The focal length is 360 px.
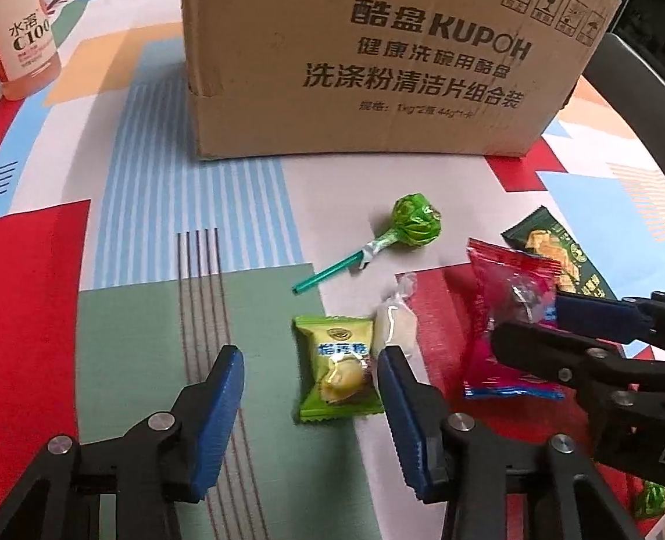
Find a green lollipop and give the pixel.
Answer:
(417, 224)

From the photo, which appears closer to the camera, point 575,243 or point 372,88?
point 372,88

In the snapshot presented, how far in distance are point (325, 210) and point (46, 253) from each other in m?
0.149

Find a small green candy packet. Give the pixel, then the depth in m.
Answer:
[335,375], 0.126 m

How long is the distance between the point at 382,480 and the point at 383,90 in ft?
0.577

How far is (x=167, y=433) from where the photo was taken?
6.9 cm

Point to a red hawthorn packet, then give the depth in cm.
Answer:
(507, 311), 14.4 cm

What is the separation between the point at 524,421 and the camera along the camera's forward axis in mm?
143

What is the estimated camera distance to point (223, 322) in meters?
0.142

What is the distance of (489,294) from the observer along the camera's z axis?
5.95 inches

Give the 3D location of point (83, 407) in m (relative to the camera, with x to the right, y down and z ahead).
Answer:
(-0.099, 0.056, 0.111)

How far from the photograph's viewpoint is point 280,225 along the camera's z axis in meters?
0.171

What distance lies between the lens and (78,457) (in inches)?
2.26

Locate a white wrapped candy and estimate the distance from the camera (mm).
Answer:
[396,322], 147 mm

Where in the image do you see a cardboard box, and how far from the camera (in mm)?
(373, 43), 136 mm

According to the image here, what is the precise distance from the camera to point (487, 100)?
178 mm

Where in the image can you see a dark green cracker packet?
(558, 254)

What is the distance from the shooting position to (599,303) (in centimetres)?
13.2

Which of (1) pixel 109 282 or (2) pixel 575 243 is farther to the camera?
(2) pixel 575 243

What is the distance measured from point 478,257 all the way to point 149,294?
148 millimetres

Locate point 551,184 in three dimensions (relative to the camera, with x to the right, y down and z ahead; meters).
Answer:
(0.173, -0.066, 0.237)

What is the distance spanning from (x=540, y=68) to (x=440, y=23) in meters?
0.078

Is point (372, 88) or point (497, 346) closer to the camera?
point (497, 346)
